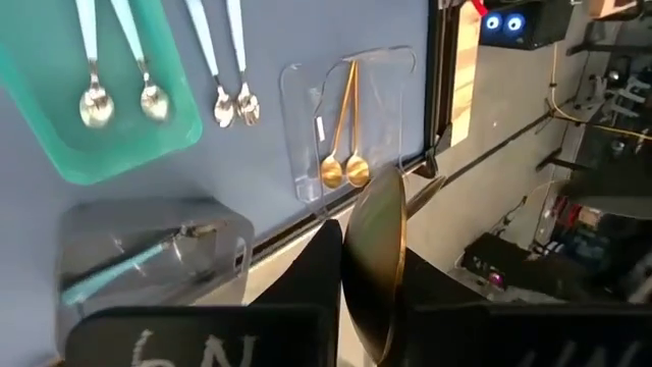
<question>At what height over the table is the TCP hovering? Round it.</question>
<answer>Roughly 34 cm.</answer>
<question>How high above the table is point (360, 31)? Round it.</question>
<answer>Roughly 0 cm.</answer>
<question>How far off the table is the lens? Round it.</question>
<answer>Roughly 40 cm.</answer>
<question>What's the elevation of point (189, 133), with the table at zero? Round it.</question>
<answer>Roughly 6 cm.</answer>
